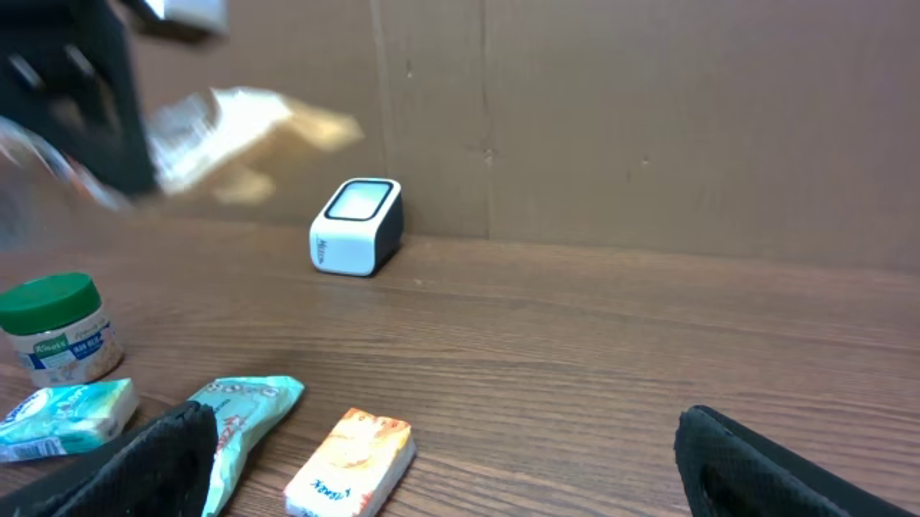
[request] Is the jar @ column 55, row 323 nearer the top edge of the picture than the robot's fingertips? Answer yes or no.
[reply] yes
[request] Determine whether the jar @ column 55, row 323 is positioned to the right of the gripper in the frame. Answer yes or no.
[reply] no
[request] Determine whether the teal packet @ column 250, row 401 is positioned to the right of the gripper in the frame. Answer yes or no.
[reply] no
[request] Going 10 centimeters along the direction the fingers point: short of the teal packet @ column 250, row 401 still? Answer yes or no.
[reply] yes
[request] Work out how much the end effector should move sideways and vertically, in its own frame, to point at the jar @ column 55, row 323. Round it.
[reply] left by 0.32 meters and down by 0.13 meters
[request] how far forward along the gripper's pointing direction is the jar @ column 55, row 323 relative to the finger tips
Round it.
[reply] 0.24 meters
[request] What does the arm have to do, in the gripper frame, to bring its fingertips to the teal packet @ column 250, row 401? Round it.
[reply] left by 0.15 meters, down by 0.17 meters and forward by 0.19 meters
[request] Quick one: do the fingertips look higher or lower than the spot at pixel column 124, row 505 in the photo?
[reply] higher
